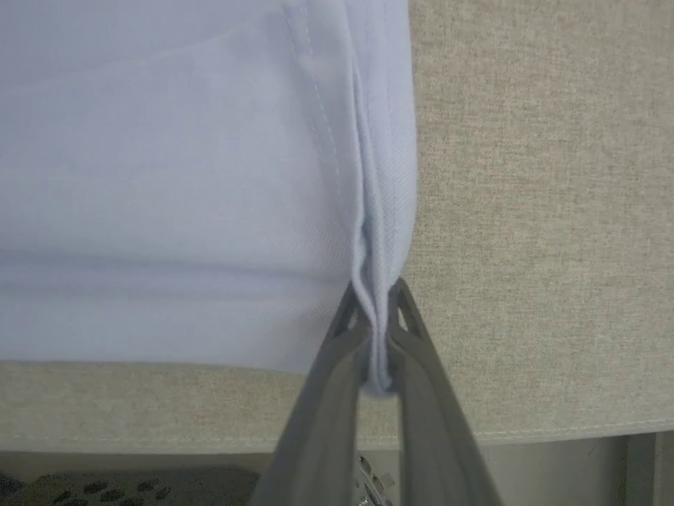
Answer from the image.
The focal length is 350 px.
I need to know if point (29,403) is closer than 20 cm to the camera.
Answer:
Yes
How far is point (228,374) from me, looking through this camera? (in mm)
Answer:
135 mm
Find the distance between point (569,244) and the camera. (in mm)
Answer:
132 mm
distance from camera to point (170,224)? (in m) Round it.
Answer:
0.12 m
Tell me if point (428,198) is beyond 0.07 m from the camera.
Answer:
Yes
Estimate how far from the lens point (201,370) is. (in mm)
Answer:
135 mm
